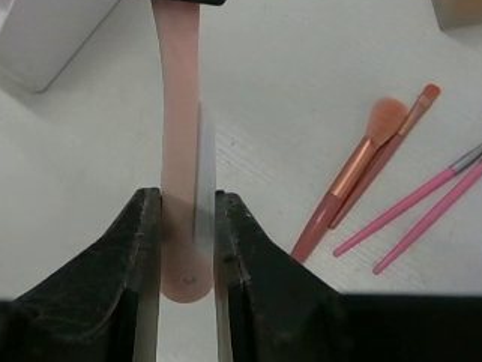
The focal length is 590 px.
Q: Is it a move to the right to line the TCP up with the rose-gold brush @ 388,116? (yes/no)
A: yes
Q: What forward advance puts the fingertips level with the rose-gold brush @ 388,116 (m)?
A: Around 0.143 metres to go.
